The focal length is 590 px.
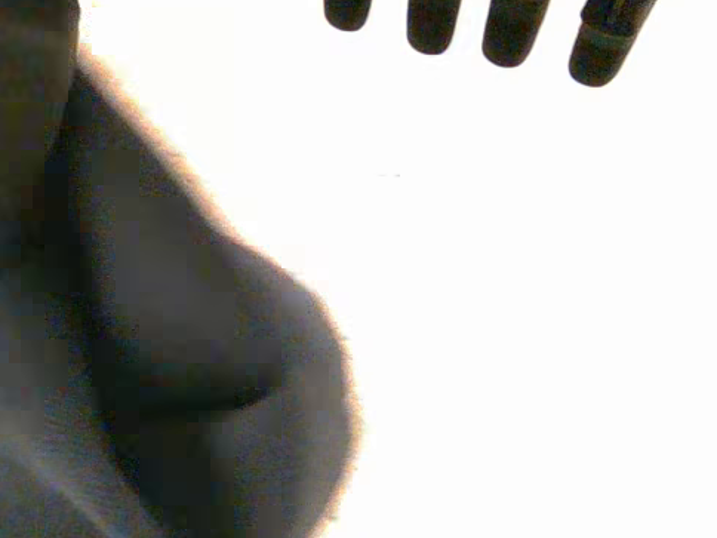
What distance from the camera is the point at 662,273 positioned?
1.817 feet

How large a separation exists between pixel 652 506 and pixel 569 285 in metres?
0.231

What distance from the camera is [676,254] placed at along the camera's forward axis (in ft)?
1.814

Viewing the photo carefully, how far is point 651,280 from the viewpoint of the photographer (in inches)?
21.81

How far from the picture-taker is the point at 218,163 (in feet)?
1.694

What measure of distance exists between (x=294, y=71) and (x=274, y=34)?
0.119 ft

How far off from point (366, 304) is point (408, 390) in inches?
3.54

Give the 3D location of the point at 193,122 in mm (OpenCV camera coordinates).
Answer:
(-147, -131, 511)

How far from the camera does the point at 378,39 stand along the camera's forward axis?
0.516m

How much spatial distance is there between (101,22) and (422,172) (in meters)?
0.314

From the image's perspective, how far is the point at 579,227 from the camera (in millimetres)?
545

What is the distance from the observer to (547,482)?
566 millimetres

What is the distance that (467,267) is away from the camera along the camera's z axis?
21.32 inches

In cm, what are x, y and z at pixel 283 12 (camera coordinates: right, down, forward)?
(-6.6, -22.6, 50.7)
